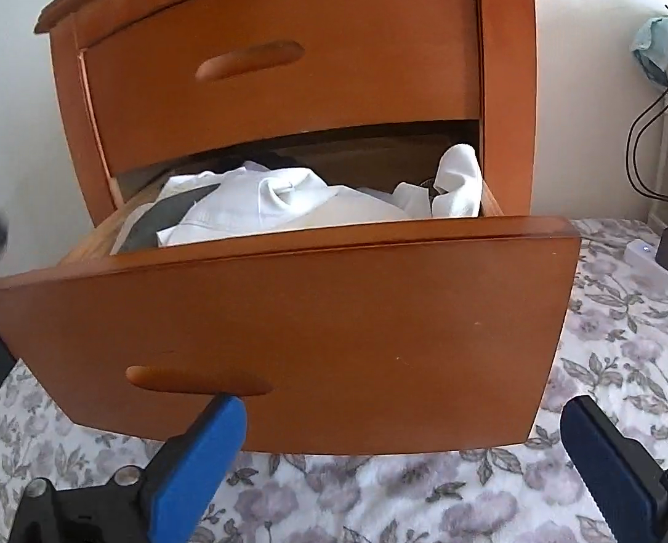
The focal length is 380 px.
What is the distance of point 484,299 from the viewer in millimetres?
148

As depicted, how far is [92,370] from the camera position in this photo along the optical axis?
222mm

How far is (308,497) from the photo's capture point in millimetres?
320

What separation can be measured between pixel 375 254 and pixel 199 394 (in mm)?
145

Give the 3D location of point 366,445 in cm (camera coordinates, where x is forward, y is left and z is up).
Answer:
(21.8, -1.7, -10.8)

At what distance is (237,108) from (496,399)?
0.315 m

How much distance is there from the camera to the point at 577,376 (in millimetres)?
361

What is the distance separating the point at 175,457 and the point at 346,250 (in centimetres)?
9.6

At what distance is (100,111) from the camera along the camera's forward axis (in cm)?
33.2

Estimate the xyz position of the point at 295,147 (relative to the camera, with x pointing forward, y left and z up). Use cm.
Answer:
(44.6, 5.1, 15.0)

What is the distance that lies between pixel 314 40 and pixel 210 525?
45.7cm

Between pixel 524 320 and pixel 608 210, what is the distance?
713 millimetres

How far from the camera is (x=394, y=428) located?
20.5 cm

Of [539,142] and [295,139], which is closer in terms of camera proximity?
[295,139]

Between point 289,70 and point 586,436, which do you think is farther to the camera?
point 289,70

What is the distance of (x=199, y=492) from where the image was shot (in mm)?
78

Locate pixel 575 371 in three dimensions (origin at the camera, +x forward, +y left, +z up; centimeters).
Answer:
(36.8, -27.9, -11.9)

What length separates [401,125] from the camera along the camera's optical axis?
1.411 feet

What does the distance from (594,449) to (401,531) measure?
0.889 feet

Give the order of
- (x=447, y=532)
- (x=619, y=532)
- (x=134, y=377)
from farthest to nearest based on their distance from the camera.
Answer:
(x=447, y=532) → (x=134, y=377) → (x=619, y=532)

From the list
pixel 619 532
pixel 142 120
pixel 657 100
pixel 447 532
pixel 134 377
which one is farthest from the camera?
pixel 657 100

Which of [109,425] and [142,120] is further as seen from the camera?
[142,120]

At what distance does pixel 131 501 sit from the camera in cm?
6.0
